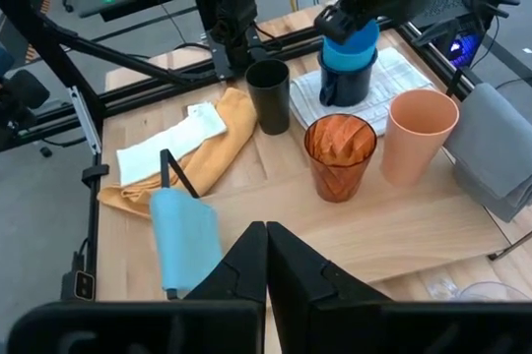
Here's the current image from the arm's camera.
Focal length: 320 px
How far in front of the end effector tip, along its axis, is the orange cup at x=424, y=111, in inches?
12.8in.

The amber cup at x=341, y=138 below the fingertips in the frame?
No.

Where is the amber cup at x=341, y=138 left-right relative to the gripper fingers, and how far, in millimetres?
134mm to the right.

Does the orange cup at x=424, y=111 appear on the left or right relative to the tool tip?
Right.

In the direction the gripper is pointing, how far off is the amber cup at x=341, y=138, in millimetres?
347mm.

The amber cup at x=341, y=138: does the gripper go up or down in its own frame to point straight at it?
Down.

